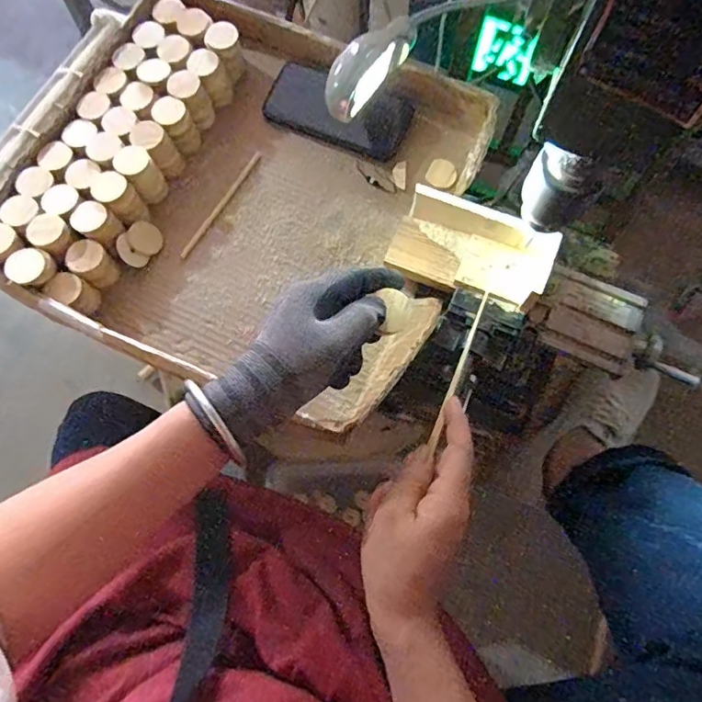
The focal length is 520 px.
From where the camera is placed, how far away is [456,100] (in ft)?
1.872

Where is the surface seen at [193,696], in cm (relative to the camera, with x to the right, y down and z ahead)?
(-11.6, 25.4, 38.5)

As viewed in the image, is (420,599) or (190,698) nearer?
(420,599)

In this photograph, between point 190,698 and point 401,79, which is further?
point 401,79

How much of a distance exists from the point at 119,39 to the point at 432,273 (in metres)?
0.434

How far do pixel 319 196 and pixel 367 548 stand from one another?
0.377 m

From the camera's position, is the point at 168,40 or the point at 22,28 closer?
the point at 168,40

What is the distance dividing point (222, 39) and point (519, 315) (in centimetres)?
43.7

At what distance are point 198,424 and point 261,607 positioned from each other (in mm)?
224

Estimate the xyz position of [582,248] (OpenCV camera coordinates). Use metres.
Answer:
(0.369, -0.163, 0.836)

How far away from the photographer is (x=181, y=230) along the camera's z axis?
553mm

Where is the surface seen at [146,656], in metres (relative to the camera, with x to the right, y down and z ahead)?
(-0.180, 0.269, 0.461)

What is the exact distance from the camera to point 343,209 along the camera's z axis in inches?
22.48

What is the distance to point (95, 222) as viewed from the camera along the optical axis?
510 mm

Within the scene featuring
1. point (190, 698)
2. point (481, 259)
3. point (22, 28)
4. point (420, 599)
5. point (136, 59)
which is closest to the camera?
point (420, 599)

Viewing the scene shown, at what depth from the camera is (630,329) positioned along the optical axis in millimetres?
549

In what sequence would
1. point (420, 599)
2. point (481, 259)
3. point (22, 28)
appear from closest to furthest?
point (420, 599) < point (481, 259) < point (22, 28)

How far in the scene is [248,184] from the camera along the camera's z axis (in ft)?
1.898

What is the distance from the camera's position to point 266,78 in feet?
1.977

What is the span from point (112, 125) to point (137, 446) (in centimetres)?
38.0

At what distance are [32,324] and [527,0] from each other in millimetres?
1124

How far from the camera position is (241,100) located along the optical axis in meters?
0.600

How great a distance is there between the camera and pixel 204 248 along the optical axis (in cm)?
55.2
